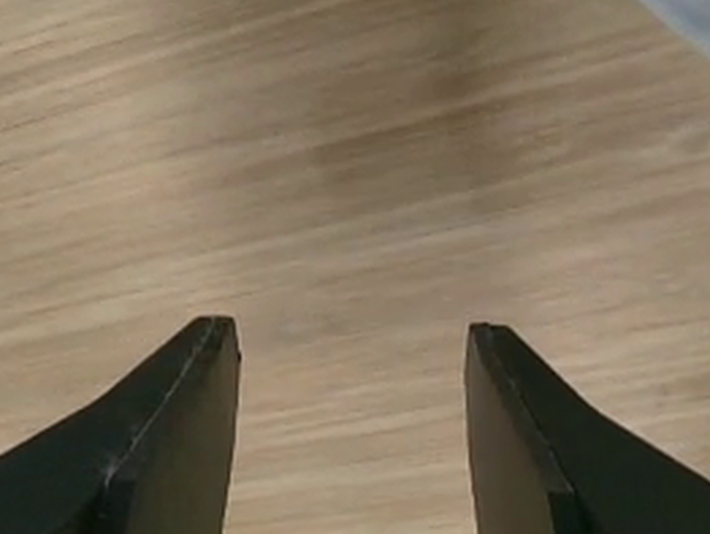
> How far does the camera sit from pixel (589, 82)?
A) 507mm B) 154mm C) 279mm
B)
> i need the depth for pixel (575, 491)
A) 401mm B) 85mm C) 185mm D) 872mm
B)
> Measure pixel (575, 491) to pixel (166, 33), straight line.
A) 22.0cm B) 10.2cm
B)
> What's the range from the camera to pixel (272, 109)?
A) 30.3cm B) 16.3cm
B)
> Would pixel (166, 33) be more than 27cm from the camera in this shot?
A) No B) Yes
A)
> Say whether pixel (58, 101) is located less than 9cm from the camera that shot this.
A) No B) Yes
A)
